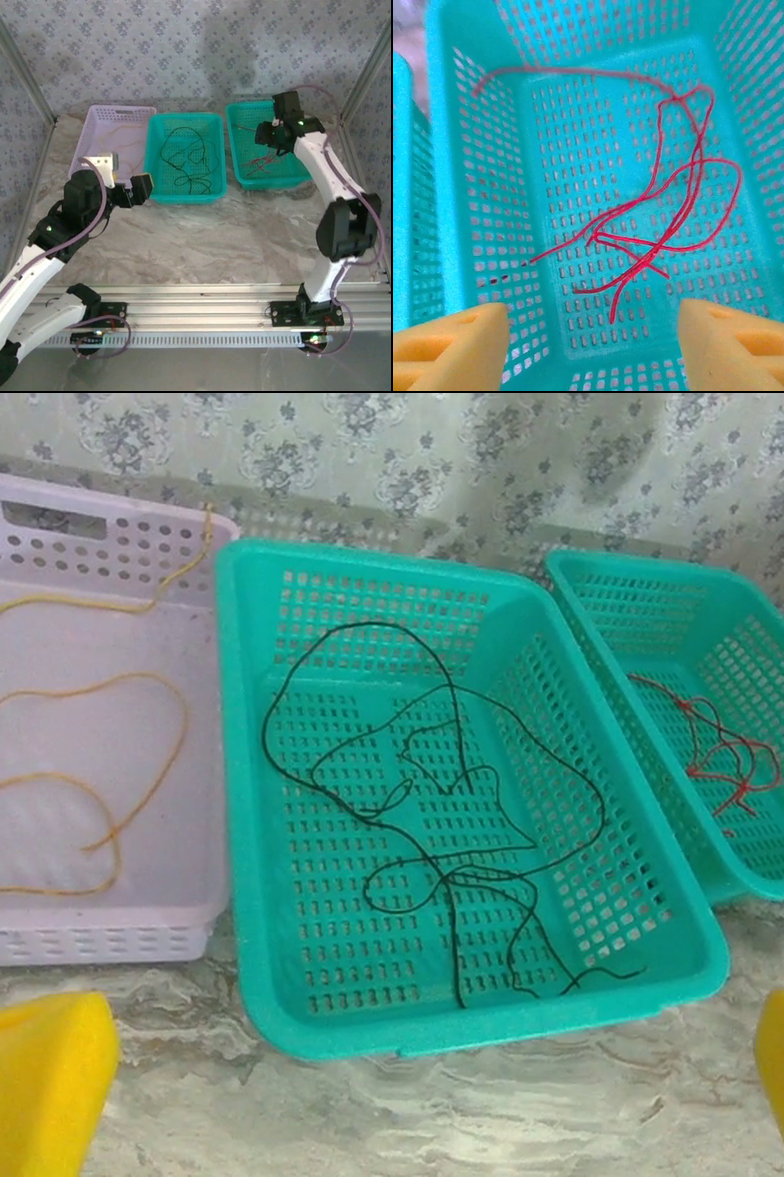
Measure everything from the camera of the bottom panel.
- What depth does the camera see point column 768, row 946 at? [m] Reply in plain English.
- Point column 768, row 946 is at a depth of 0.492 m.
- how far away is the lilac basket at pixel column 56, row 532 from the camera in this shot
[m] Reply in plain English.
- The lilac basket at pixel column 56, row 532 is at a depth of 0.482 m.
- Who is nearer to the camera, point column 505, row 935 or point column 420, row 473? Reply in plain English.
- Point column 505, row 935 and point column 420, row 473 differ in depth, and the closer of them is point column 505, row 935.
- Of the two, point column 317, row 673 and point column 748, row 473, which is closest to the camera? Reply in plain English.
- Looking at point column 317, row 673 and point column 748, row 473, the camera sits closer to point column 317, row 673.
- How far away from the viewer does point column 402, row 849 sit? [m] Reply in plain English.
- In this image, the depth of point column 402, row 849 is roughly 0.451 m.
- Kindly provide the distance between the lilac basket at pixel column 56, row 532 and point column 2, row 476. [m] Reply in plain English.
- Between the lilac basket at pixel column 56, row 532 and point column 2, row 476, the distance is 0.045 m.
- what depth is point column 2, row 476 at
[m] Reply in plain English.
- The estimated depth of point column 2, row 476 from the camera is 0.455 m.
